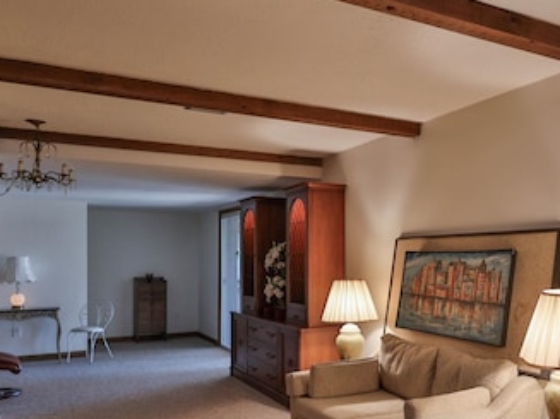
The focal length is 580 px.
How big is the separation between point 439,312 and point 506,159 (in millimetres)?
1156

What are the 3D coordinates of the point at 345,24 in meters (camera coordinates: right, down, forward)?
(0.31, -0.85, 2.68)

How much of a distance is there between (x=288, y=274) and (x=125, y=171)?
1.87 metres

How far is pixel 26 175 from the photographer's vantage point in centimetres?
557

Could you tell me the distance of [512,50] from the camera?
9.29ft

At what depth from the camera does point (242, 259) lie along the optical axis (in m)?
7.21

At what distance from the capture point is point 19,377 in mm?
7317

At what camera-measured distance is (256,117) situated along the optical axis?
4288 mm

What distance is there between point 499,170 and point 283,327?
9.16ft

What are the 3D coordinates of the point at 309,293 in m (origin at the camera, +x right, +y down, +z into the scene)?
(0.29, 0.79, 5.38)

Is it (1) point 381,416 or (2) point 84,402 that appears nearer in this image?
(1) point 381,416

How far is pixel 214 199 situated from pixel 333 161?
9.29 ft

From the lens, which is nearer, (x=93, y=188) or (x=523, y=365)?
(x=523, y=365)

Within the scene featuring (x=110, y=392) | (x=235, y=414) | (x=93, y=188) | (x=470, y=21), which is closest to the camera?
(x=470, y=21)

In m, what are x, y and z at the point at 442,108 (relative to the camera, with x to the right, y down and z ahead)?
(1.16, -0.72, 4.00)

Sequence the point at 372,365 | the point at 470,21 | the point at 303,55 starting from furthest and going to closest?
1. the point at 372,365
2. the point at 303,55
3. the point at 470,21

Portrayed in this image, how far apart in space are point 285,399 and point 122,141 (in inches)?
109

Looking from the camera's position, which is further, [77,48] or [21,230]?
[21,230]

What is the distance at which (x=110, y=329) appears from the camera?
9.96 m

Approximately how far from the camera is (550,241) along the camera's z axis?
3.08m

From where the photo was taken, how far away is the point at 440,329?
12.6 ft

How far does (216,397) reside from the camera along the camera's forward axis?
5885 millimetres

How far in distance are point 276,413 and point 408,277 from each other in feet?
6.22
